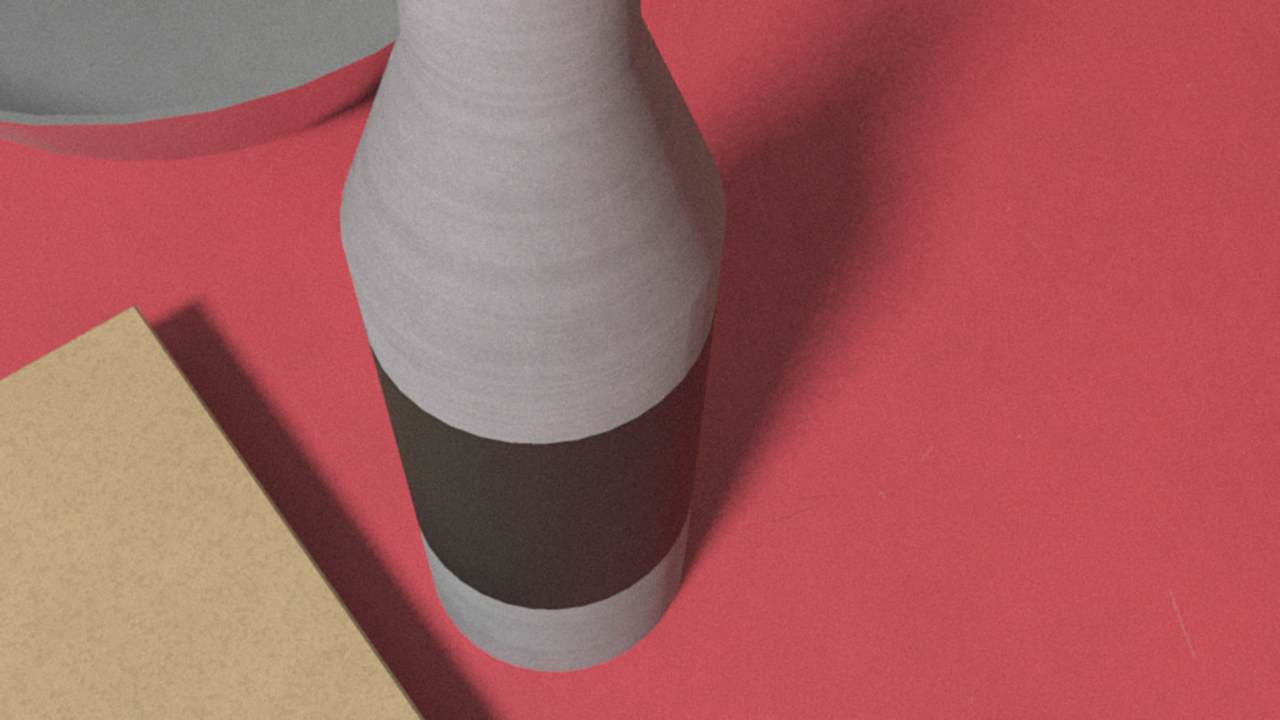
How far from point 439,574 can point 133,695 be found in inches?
2.66

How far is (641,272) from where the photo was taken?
21.0 centimetres

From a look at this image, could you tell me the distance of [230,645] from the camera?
1.029ft

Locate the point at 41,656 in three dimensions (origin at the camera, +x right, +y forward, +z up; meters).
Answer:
(-0.126, 0.312, -0.063)

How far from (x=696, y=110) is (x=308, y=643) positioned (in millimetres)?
188

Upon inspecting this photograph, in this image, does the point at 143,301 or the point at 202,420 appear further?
the point at 143,301

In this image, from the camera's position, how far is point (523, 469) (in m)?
0.243

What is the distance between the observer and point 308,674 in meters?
0.311

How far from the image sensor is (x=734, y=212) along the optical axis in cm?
40.0

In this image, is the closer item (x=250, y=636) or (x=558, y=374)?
(x=558, y=374)

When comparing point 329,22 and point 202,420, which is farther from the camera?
point 329,22

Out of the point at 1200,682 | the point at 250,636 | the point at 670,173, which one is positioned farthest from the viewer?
the point at 1200,682

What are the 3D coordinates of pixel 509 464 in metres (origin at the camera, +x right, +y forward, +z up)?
(-0.021, 0.242, -0.017)

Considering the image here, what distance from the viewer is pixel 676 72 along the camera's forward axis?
0.424 meters

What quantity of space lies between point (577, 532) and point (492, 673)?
81mm

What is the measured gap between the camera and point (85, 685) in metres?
0.309

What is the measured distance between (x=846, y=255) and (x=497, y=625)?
14.4 centimetres

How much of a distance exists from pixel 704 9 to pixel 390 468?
171 mm

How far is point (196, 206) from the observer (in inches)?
15.62

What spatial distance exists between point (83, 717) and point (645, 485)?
0.134m

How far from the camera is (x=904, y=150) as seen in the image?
41.1 centimetres

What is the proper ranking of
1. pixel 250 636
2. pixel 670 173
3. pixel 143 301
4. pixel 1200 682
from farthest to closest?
pixel 143 301 > pixel 1200 682 > pixel 250 636 > pixel 670 173

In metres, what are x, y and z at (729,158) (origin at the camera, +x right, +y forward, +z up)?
(0.025, 0.409, 0.056)
